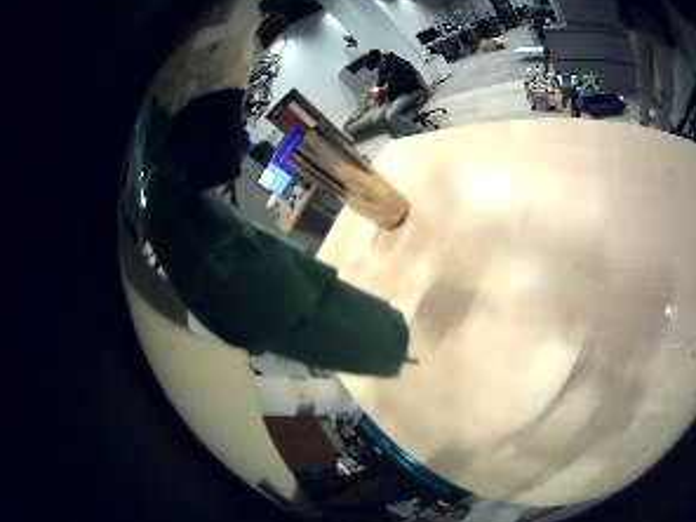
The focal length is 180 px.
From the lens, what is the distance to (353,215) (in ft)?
1.951

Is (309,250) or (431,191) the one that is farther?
(309,250)

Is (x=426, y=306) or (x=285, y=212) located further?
(x=285, y=212)

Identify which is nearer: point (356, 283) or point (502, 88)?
point (356, 283)

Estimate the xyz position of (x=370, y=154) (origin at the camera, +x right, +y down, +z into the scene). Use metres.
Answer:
(0.267, -1.920, 2.929)

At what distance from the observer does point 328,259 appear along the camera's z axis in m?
0.623

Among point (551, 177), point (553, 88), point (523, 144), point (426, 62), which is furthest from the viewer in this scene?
point (426, 62)

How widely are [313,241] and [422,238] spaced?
2.550 meters

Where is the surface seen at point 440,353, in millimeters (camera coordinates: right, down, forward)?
(121, 146, 231)

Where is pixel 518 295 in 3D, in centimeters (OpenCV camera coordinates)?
(20.6, 5.9, 15.6)

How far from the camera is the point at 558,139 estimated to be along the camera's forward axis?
0.106m

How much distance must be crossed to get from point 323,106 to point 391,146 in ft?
14.580

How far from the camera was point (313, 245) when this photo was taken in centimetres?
281.4

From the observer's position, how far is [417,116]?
183.8 cm

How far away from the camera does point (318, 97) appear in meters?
3.422

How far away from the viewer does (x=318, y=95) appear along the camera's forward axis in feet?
11.110

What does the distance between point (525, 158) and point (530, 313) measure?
0.927ft

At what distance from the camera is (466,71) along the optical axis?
1599mm

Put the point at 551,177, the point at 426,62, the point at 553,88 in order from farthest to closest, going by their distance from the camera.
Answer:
1. the point at 426,62
2. the point at 553,88
3. the point at 551,177

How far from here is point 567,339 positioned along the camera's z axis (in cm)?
9.0

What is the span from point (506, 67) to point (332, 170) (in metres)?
3.524

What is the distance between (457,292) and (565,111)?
1910mm

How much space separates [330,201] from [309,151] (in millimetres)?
2062
